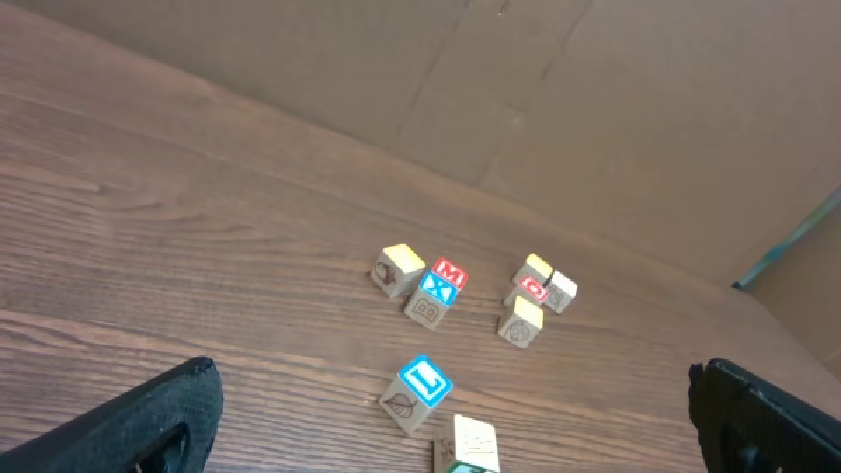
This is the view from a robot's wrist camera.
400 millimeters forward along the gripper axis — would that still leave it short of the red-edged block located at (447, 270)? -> no
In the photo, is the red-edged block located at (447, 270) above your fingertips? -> yes
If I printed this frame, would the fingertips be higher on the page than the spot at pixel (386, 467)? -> yes
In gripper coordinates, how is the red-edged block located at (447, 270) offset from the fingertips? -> left by 3 millimeters, down by 144 millimeters, forward by 273 millimeters
